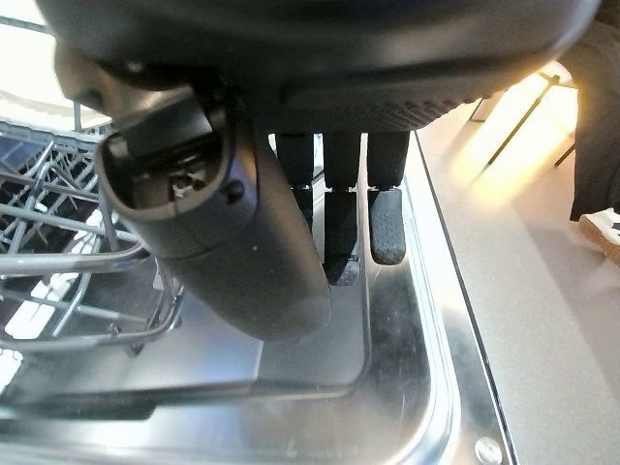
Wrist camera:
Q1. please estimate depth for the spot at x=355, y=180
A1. 13.5 cm

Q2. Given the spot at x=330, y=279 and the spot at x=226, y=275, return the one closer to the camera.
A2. The spot at x=226, y=275

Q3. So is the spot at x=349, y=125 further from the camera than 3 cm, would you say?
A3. Yes

